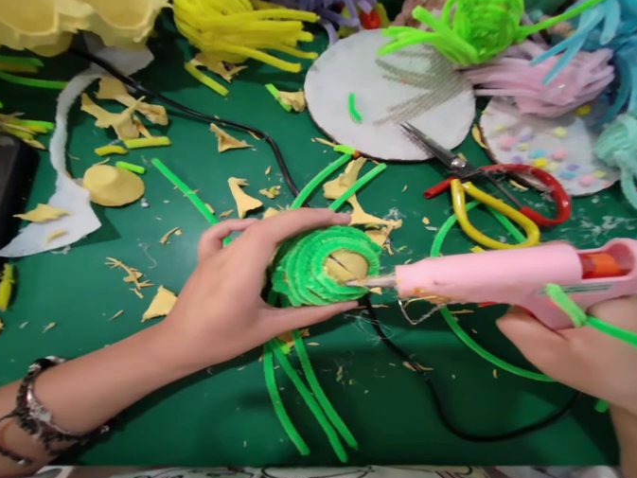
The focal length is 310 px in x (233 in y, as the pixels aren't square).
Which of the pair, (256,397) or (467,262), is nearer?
(467,262)

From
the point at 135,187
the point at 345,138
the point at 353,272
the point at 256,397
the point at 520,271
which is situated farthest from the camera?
the point at 345,138

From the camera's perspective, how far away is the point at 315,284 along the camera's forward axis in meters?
0.148

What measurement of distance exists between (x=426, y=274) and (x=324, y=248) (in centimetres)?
4.9

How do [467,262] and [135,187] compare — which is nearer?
[467,262]

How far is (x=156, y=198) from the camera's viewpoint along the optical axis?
234mm

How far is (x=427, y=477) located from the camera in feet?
0.485

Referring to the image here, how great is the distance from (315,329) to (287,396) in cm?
6.2

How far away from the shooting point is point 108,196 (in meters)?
0.220

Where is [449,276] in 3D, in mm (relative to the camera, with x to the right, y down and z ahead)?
(57, 22, 131)

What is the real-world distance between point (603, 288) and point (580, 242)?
0.181m

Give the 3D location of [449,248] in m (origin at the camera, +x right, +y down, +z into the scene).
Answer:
(0.106, 0.011, 0.250)

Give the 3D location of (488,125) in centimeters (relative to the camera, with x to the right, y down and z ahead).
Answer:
(14.4, -12.5, 28.6)

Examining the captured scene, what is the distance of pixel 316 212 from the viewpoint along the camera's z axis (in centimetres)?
14.8

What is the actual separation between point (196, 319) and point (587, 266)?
0.176 m

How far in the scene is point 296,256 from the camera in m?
0.151

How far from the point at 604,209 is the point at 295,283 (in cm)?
30.3

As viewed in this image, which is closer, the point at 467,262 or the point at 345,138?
the point at 467,262

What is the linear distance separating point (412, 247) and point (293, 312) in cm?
12.7

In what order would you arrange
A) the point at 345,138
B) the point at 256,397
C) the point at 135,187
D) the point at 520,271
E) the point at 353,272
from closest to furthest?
the point at 520,271
the point at 353,272
the point at 256,397
the point at 135,187
the point at 345,138

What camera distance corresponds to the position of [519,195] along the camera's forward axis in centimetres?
27.5

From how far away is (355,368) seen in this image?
7.88 inches

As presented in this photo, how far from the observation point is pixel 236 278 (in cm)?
13.9
